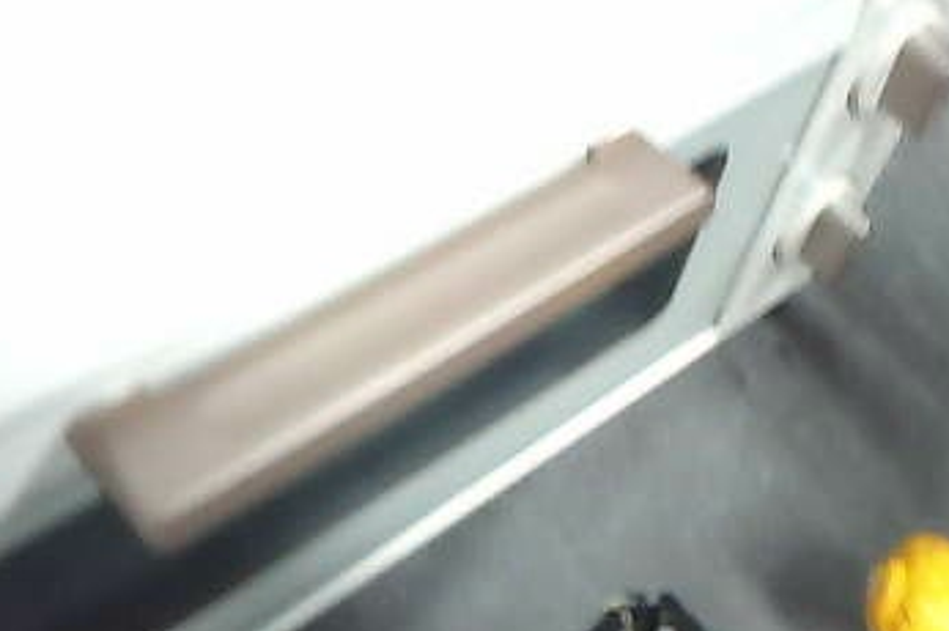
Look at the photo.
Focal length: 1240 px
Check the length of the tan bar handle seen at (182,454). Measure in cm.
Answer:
Approximately 14 centimetres.
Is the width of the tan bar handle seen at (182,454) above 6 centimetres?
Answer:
No
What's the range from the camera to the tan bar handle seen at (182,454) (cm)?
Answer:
It's about 22 centimetres away.
